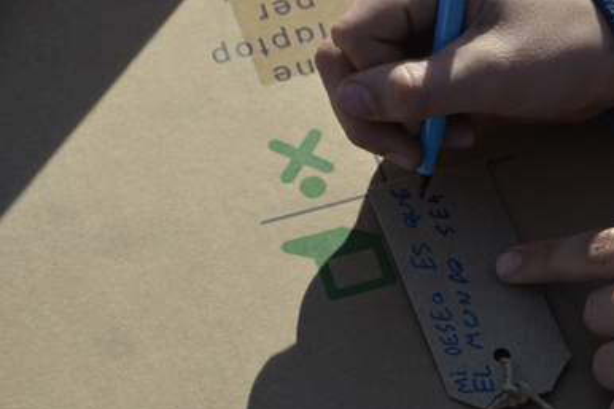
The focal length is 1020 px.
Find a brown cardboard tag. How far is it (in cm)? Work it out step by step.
Pixel: (468, 284)
Edges: (417, 179), (538, 392)
Span in pixels = √((538 - 417)² + (392 - 179)²) = 245 px
Physical span ≈ 9.0 cm
Depth = focal length · physical span / span in pixels = 1020 · 9.0 / 245 = 37.5 cm
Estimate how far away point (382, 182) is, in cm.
39.7
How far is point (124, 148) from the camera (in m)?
0.385
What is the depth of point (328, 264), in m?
0.375
